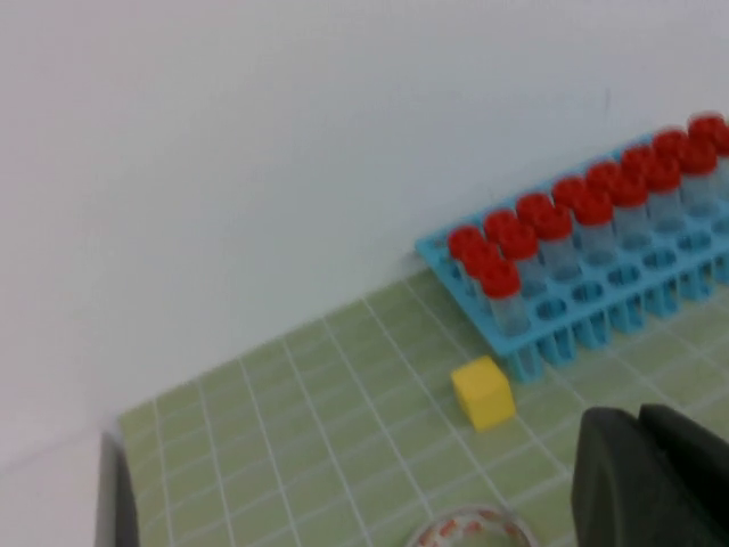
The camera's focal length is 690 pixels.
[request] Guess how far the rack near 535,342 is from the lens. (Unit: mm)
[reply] 561 mm
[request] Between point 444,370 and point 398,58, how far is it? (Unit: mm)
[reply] 284 mm
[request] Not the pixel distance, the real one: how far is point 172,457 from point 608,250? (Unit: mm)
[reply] 424 mm
